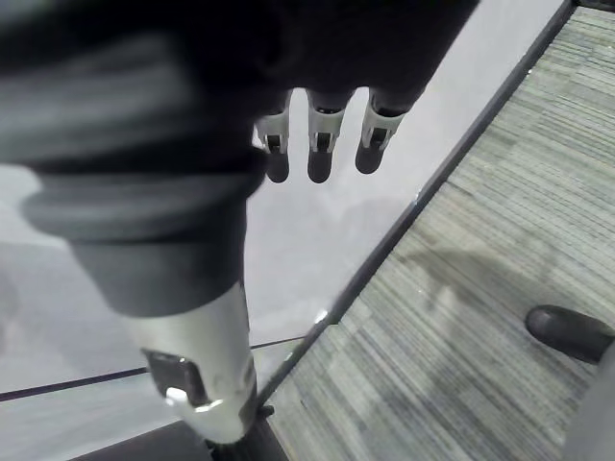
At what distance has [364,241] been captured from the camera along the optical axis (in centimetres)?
55.8

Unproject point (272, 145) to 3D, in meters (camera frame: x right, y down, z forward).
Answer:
(-0.015, -0.050, 0.152)

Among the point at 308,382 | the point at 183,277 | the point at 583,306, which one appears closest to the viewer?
the point at 183,277

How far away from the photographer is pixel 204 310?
66 millimetres

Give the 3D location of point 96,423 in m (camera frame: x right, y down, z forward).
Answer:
(-0.305, 0.273, 0.427)

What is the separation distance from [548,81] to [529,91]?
0.185 ft

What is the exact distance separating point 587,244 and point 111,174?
72.5cm

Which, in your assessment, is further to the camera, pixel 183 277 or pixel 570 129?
pixel 570 129

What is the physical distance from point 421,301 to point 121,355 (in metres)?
0.595

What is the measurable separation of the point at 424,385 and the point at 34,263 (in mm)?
696

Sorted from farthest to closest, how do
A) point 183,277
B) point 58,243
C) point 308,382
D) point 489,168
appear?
point 308,382 > point 489,168 > point 58,243 > point 183,277

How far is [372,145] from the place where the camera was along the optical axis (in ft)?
0.498

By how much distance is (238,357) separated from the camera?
8.0cm

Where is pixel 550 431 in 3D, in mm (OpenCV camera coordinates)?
(435, 333, 491)

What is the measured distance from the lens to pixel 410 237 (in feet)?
2.284

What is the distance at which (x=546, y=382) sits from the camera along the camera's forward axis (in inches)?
20.12

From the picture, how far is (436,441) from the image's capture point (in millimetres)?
592

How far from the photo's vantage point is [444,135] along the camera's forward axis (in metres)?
0.512

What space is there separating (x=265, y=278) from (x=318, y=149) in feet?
0.986

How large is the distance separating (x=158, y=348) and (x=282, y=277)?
40.6 cm

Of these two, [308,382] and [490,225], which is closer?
[490,225]

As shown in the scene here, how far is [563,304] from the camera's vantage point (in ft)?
1.706

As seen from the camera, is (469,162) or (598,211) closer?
(598,211)
